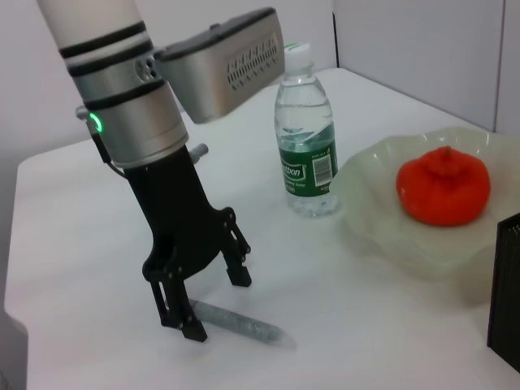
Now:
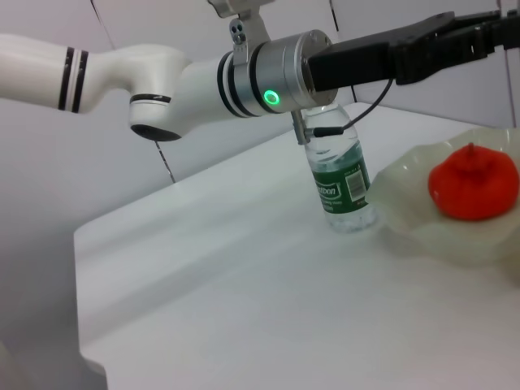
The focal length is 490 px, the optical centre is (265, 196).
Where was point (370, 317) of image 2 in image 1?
[314, 317]
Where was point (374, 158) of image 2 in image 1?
[347, 135]
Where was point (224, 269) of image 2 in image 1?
hidden
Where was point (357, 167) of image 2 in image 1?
[327, 151]
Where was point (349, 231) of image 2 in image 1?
[308, 215]
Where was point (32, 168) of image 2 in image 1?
out of view
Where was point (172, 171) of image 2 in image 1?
hidden
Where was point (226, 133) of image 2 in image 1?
hidden
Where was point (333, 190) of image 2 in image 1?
[298, 171]
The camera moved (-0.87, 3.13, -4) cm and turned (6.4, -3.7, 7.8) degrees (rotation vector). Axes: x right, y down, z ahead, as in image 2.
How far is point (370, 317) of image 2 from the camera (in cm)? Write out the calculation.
Match in image 1: (314, 317)
Lens distortion: small
Corrected for the turn = (314, 317) rotated by (-6.4, 3.7, -7.8) degrees = (369, 368)
Parallax in y = 368 - 317 = 51 px
Pixels from centre = 368 - 196 = 172 px
Depth = (focal length × move down - pixels from centre × move ahead) / parallax = (490 × 3.13 - 172 × (-4)) / 51 = (1533.7 - (-688)) / 51 = 2221.7 / 51 = 43.6 cm
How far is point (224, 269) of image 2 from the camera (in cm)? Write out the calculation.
Match in image 1: hidden, so can't triangulate
Depth by eye ≈ 58.4 cm
